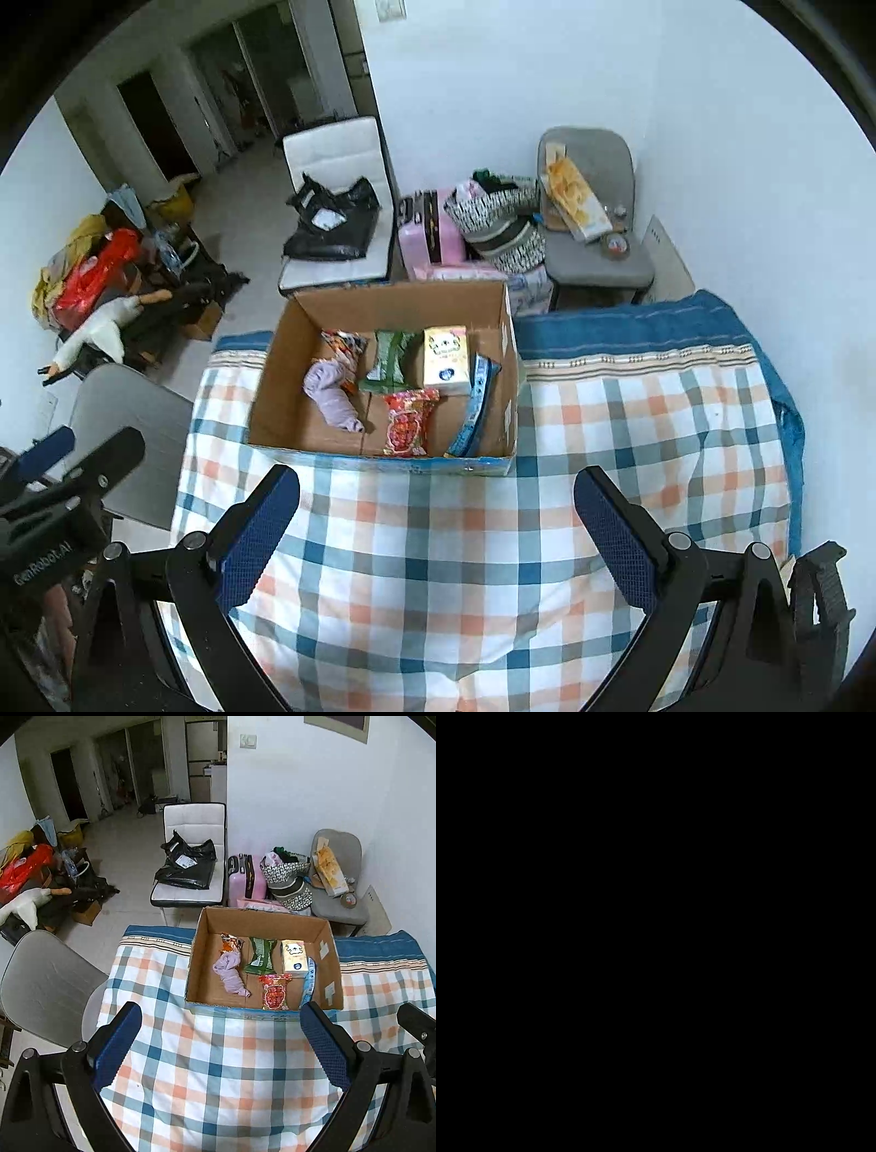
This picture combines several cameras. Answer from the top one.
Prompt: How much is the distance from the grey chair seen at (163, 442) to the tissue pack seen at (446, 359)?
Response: They're about 32.7 in apart.

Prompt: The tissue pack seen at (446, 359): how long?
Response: My estimate is 3.9 in.

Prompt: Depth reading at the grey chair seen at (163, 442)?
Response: The camera is 27.3 in from the grey chair seen at (163, 442).

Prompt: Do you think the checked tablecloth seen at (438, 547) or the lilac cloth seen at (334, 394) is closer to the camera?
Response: The checked tablecloth, I think.

